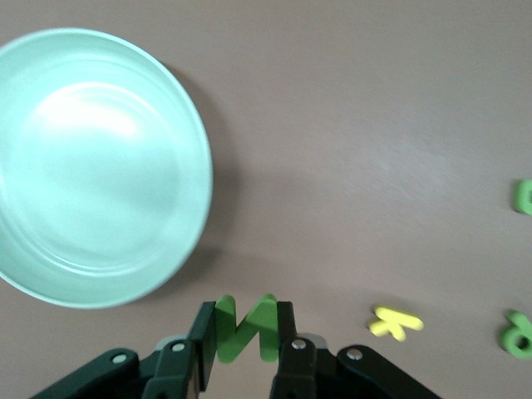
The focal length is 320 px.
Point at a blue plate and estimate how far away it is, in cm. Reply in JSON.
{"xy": [105, 166], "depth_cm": 24.6}
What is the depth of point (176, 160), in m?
0.240
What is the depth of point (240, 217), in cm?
24.8
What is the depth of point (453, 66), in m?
0.227
